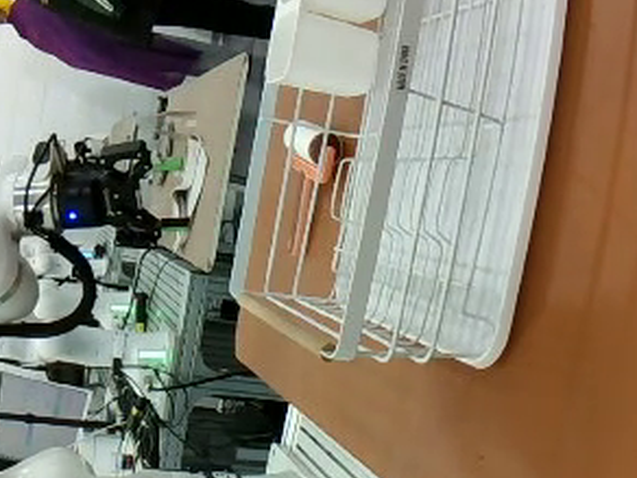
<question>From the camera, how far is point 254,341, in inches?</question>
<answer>51.1 in</answer>
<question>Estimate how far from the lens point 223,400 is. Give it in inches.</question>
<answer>104.8 in</answer>
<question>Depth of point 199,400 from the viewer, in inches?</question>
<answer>99.2 in</answer>
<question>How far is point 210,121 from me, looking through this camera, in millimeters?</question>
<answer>2542 mm</answer>
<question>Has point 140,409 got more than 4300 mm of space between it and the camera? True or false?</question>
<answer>False</answer>
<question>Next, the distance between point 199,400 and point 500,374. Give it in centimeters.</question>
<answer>201.0 cm</answer>
